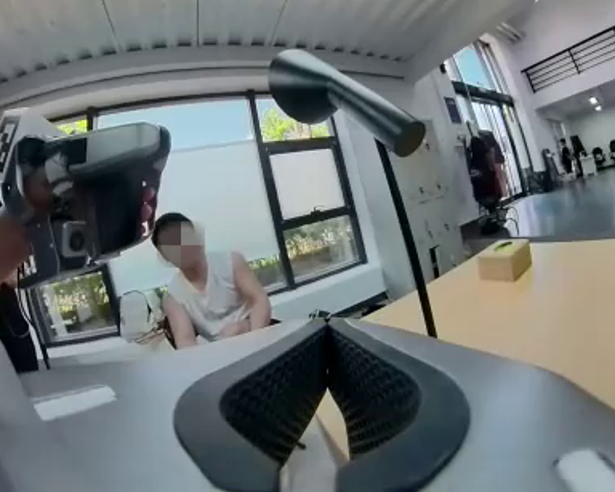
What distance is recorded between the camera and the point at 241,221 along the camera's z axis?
94.11 inches

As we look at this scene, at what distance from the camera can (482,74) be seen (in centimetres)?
366.4

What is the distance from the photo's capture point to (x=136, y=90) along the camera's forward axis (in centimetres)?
173.4

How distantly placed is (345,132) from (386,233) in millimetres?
1226

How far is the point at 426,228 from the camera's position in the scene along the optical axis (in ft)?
7.30

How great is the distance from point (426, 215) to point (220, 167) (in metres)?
2.12

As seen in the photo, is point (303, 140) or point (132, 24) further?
point (303, 140)

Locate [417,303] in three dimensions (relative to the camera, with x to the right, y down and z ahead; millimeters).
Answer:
(325, 182, 693)

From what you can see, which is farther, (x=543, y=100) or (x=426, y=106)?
(x=543, y=100)

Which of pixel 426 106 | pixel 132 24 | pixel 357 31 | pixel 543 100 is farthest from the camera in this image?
pixel 543 100

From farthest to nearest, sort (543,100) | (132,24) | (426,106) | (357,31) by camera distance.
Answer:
(543,100) > (426,106) > (357,31) > (132,24)

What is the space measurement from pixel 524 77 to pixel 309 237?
687.3 cm

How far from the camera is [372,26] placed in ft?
5.89

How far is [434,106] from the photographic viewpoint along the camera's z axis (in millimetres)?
2867

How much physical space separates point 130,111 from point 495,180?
4156mm

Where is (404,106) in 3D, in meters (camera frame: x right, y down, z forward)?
(1.270, -1.801, 2.674)

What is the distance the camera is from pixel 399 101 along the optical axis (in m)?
2.65

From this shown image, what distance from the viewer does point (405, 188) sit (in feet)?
6.98

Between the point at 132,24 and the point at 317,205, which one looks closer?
the point at 132,24

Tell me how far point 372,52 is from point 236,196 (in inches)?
93.32

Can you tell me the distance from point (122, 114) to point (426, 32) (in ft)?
11.36

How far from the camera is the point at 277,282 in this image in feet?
8.44

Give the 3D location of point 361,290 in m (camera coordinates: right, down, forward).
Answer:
(0.557, 0.482, 2.542)
